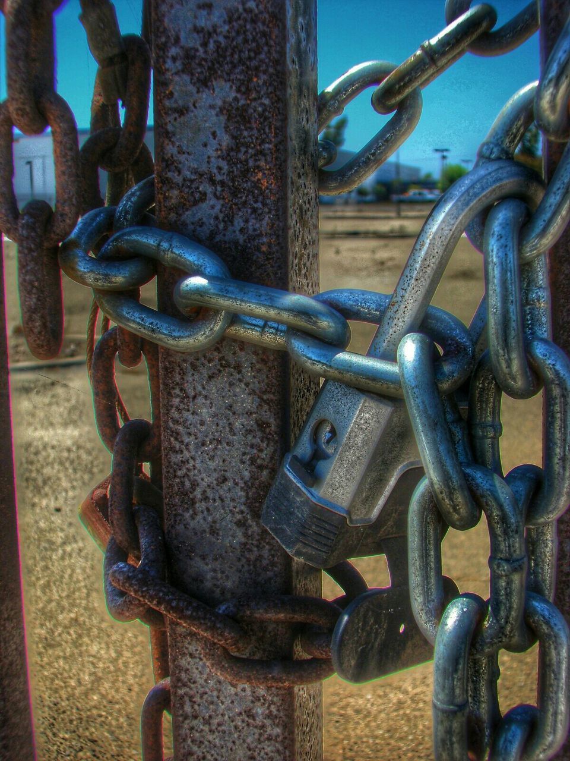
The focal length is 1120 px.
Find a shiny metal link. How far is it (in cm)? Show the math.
Location: (507, 301)
Edge pixels: (502, 201), (515, 398)
Span in the image = sqrt((515 - 502)^2 + (398 - 201)^2) = 197 px
Physical span ≈ 4.7 cm
Distance from the camera = focal length * physical span / span in the image = 1120 * 4.7 / 197 = 26.7 cm
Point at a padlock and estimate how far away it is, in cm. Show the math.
Location: (371, 423)
Edge pixels: (298, 556), (499, 160)
Span in the image = sqrt((499 - 298)^2 + (556 - 160)^2) = 444 px
Physical span ≈ 11.3 cm
Distance from the camera = focal length * physical span / span in the image = 1120 * 11.3 / 444 = 28.5 cm
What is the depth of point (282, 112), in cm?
30.8
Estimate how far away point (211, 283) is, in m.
0.285
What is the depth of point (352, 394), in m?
0.282
